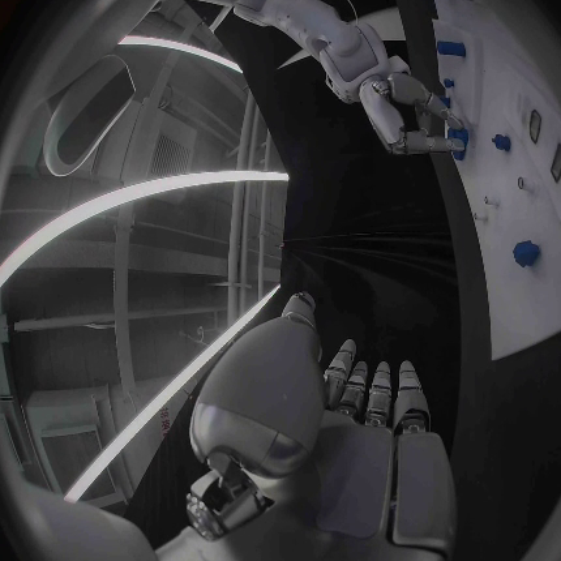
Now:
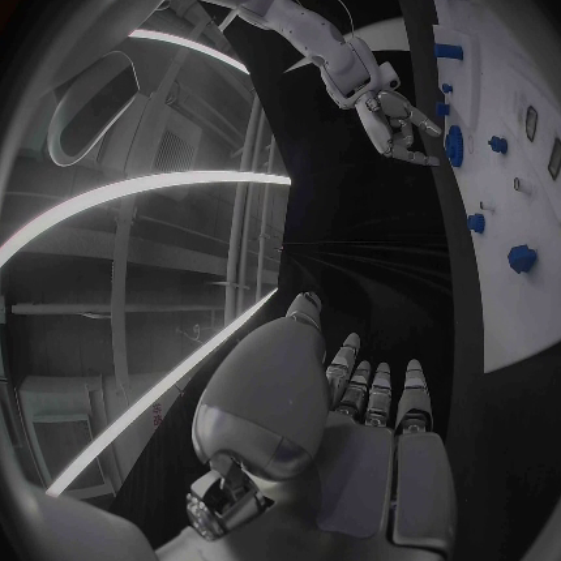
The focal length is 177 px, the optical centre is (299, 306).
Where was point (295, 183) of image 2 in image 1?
[293, 179]
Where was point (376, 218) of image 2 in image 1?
[376, 210]
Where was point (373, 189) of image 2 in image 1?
[372, 181]
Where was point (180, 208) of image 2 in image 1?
[178, 211]
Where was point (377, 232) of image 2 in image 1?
[378, 224]
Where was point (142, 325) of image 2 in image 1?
[146, 331]
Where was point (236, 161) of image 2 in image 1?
[233, 160]
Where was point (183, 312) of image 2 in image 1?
[186, 315]
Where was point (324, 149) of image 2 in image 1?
[321, 143]
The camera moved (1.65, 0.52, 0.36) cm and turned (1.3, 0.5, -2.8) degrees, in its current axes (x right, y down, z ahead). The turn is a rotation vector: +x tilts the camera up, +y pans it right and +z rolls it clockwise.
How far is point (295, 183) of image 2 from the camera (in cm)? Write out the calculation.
In image 1: (293, 179)
Lens distortion: too large to triangulate
Estimated depth ≈ 150.7 cm
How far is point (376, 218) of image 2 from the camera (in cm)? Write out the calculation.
In image 1: (376, 210)
Lens distortion: too large to triangulate
Estimated depth ≈ 109.6 cm
